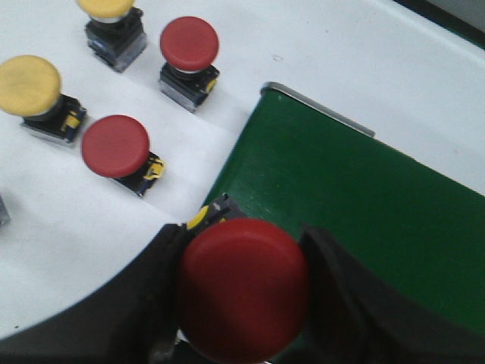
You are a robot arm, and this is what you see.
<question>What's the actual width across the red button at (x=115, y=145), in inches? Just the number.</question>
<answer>1.4</answer>
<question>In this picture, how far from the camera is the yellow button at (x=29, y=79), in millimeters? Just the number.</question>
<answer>215</answer>
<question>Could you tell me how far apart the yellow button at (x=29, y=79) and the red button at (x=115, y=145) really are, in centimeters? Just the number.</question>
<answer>6.3</answer>
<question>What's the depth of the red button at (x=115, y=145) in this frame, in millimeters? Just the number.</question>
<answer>212</answer>
